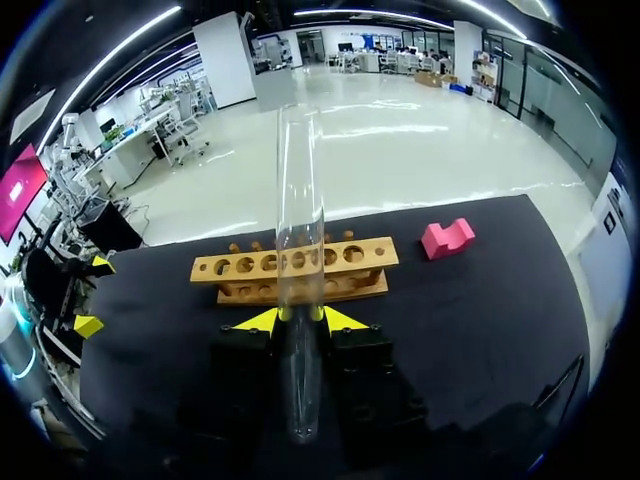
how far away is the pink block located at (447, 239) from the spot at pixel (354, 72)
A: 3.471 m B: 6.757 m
B
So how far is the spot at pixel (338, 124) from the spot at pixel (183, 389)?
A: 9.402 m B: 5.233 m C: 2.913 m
C
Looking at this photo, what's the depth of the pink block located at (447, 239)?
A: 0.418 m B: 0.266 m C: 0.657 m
B
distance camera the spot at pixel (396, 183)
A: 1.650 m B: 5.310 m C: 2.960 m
A
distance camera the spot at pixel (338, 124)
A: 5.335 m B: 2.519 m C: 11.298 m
B
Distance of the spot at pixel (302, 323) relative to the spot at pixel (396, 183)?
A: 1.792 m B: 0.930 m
A
